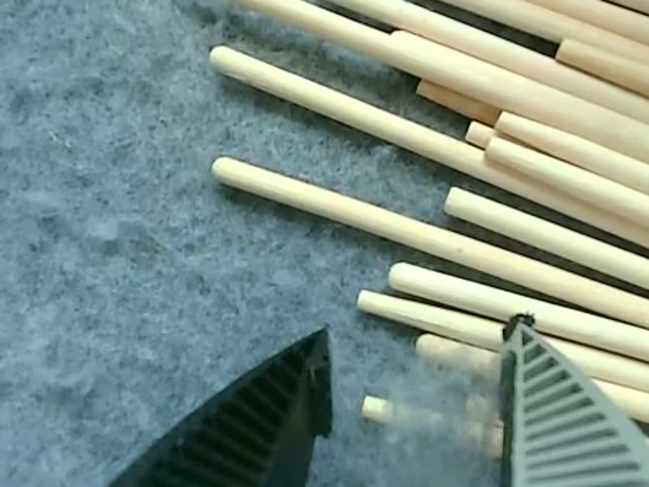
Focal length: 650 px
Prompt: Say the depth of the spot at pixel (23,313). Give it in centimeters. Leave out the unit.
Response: 14.7

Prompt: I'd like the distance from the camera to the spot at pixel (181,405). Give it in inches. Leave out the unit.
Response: 5.5

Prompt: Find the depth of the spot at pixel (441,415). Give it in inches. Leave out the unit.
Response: 5.1

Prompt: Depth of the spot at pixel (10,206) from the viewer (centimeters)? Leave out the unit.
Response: 15.0

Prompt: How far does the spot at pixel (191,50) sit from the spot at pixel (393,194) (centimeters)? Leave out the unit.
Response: 5.6

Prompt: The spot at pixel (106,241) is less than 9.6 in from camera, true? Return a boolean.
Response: true

